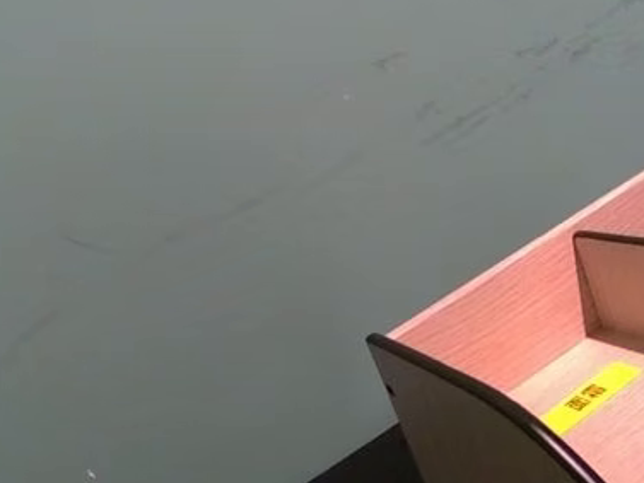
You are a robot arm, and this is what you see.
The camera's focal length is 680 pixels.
What's the range from the camera to pixel <586, 26>? I need it in mm. Format: JSON
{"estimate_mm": 447}
I'm checking: pixel <528, 200> further than 260 mm from the camera? Format: JSON
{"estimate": true}
What distance is there between pixel <586, 26> and pixel <234, 156>? I need it in mm. Format: JSON
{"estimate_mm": 252}
So how far away from us is pixel <308, 246> in this picture? I need it in mm. Format: JSON
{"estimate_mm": 415}
Checking: how far is pixel <45, 349> from my camera right now? I need it in mm. Format: JSON
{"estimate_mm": 371}
